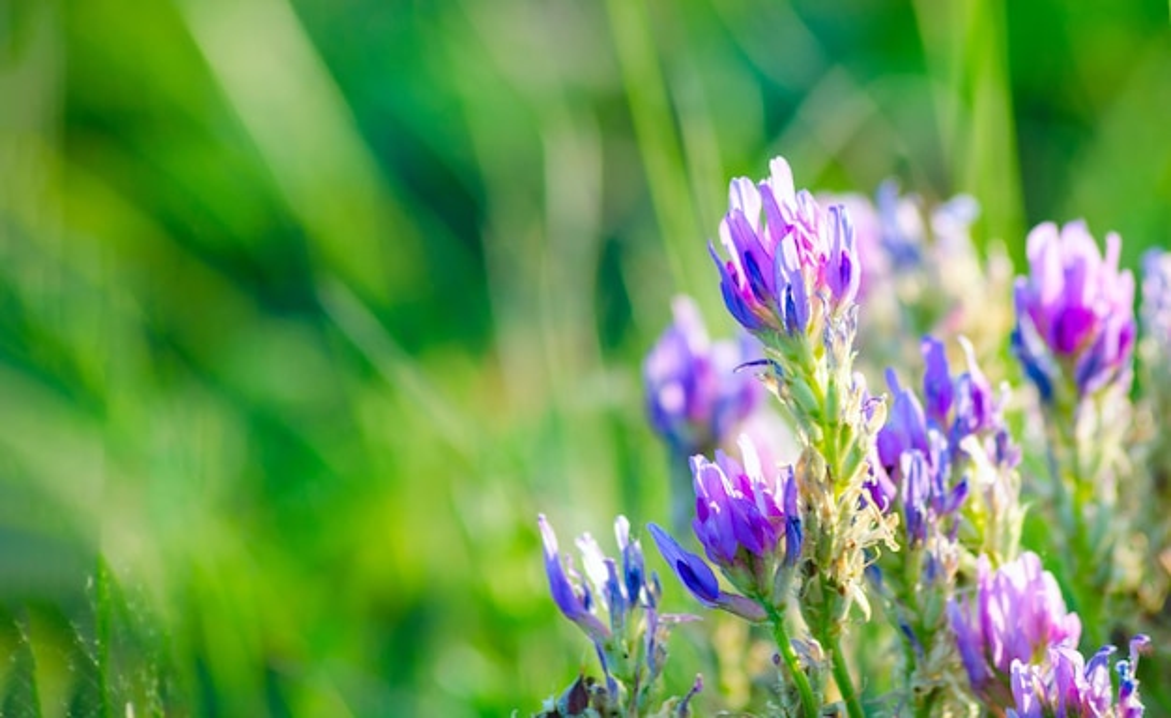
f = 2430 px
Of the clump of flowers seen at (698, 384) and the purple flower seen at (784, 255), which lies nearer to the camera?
The purple flower
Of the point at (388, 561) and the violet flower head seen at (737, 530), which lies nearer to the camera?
The violet flower head seen at (737, 530)
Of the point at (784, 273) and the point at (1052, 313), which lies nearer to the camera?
The point at (784, 273)
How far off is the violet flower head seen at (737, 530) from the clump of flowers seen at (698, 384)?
0.12 m
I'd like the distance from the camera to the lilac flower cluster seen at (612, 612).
0.34 m
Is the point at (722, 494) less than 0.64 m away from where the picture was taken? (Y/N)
Y
